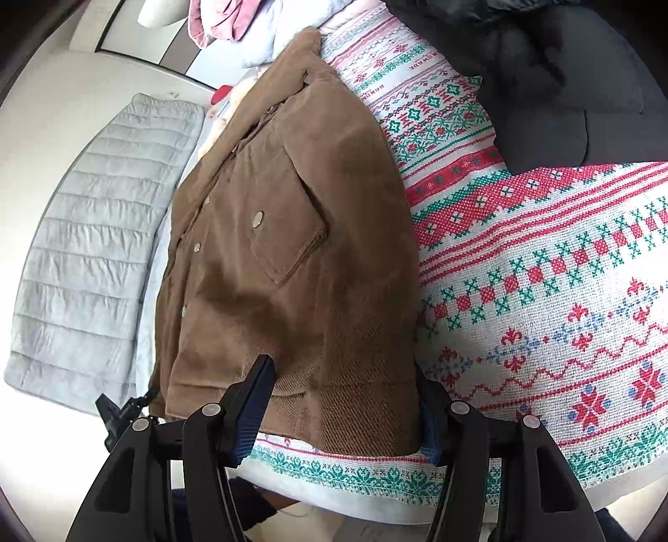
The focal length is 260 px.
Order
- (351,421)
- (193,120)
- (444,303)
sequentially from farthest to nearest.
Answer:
(193,120)
(444,303)
(351,421)

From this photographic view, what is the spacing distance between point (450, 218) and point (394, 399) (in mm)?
103

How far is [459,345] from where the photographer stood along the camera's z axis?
0.378 feet

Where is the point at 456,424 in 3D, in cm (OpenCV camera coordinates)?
(3.9, 4.3, 6.9)

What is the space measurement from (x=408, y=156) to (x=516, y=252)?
4.16 inches

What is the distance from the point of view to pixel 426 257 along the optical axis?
13.9cm

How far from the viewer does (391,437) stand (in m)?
0.084

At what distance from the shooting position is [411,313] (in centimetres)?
11.3

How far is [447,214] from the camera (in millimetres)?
134

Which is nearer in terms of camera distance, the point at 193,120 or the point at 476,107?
the point at 476,107

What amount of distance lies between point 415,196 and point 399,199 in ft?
0.072

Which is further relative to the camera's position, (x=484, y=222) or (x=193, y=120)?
(x=193, y=120)

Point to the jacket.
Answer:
(292, 259)

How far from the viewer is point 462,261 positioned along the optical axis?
0.123 meters

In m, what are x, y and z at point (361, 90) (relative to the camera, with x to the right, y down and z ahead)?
(0.031, -0.234, 0.228)

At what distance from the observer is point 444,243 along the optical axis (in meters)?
0.133

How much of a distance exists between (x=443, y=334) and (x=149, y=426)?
5.35 inches

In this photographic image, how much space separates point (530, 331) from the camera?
3.59 inches
